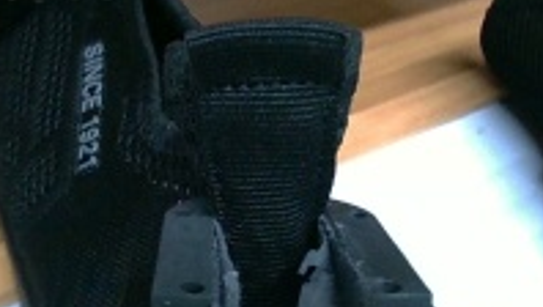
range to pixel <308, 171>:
10.3 centimeters.
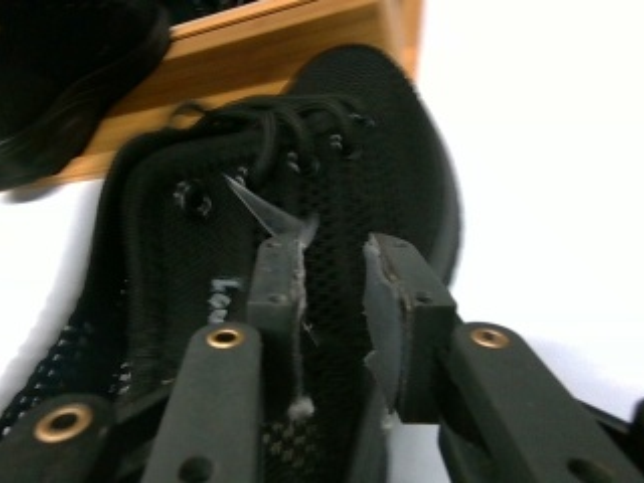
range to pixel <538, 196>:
19.6 centimeters.
